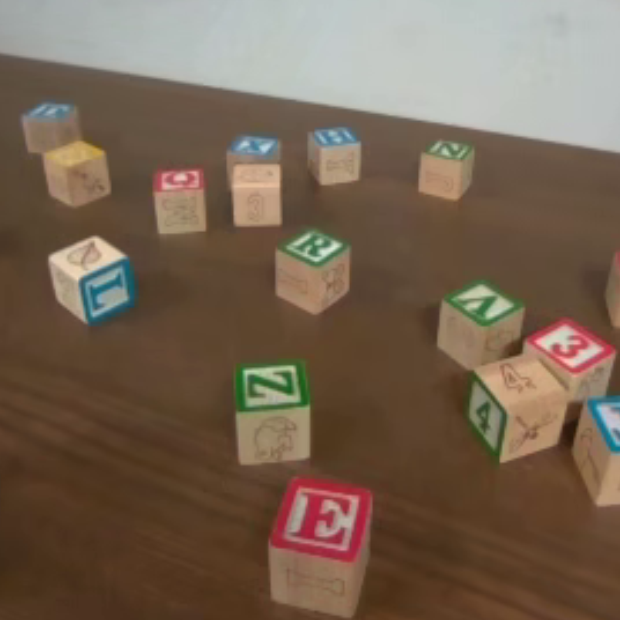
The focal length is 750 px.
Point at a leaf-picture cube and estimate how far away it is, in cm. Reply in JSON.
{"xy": [271, 389], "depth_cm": 31.3}
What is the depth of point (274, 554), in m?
0.251
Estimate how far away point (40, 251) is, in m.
0.457
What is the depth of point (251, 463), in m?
0.316
